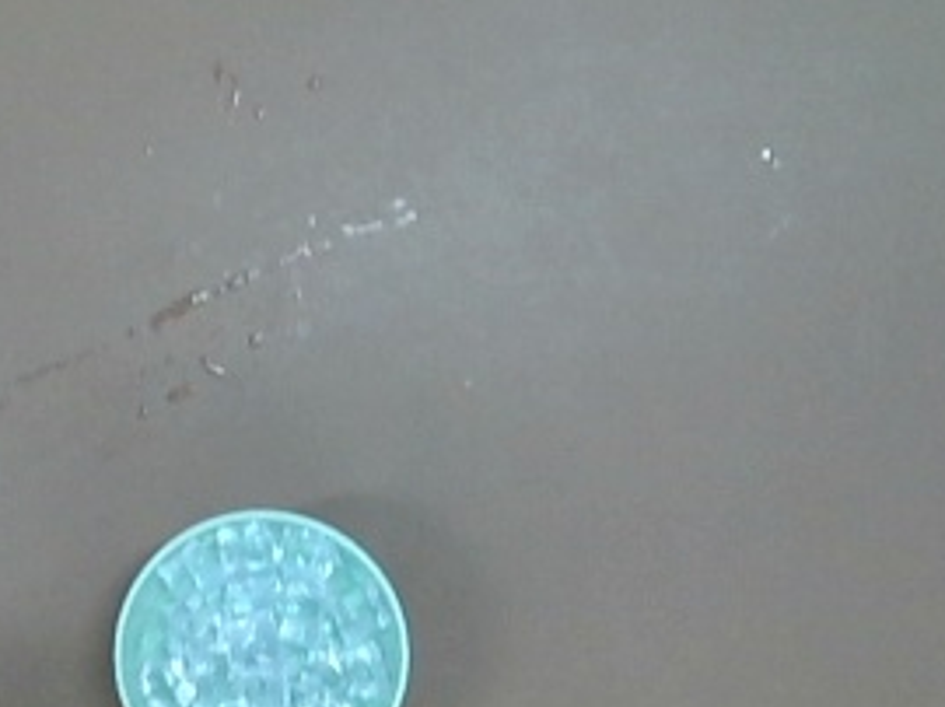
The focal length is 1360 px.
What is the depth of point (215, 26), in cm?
63.6
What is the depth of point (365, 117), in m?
0.64
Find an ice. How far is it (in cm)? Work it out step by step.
Pixel: (260, 652)
Edges: (166, 594), (375, 698)
Apparent size = √((375 − 166)² + (698 − 594)²) = 233 px
Real size ≈ 10.9 cm
Distance = focal length × real size ÷ apparent size = 1360 × 10.9 ÷ 233 = 63.6 cm
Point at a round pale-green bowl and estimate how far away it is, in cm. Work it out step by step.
Pixel: (134, 670)
Edges: (113, 658), (411, 658)
Apparent size = 411 − 113 = 298 px
Real size ≈ 13.6 cm
Distance = focal length × real size ÷ apparent size = 1360 × 13.6 ÷ 298 = 62.1 cm
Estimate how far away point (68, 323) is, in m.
0.65
